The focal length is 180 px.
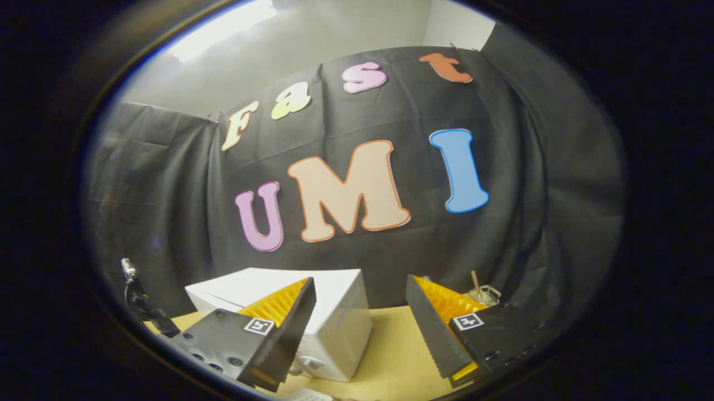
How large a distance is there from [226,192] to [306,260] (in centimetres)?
55.6

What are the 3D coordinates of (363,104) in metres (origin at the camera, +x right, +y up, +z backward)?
(0.018, 0.417, -0.560)

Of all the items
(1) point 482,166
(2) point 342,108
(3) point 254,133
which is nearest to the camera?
(1) point 482,166

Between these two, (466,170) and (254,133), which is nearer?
(466,170)

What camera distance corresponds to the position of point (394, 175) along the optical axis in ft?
1.710

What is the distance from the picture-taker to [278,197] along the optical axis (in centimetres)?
60.7

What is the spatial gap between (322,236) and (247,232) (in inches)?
14.31

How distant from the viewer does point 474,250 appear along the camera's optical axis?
46.5 cm

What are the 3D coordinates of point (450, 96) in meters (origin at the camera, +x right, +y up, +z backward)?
(0.347, 0.464, -0.489)

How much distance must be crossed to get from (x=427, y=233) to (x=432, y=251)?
6.7cm

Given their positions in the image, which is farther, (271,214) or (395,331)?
(271,214)

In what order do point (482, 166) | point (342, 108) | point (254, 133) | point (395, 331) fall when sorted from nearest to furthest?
point (395, 331) < point (482, 166) < point (342, 108) < point (254, 133)

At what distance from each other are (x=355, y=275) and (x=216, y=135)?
1213 millimetres

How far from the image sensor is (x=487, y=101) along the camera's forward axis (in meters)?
0.450

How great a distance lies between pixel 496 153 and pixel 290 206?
751mm

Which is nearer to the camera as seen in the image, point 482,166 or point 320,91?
point 482,166

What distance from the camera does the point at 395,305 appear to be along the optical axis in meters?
0.514

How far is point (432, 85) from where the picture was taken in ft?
1.657

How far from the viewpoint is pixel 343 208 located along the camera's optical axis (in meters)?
0.546

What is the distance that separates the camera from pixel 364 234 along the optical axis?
534 mm

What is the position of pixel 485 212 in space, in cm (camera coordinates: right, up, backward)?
(39.8, -2.8, -46.0)

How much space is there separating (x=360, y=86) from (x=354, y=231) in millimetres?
639

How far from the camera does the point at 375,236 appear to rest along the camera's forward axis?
528 mm
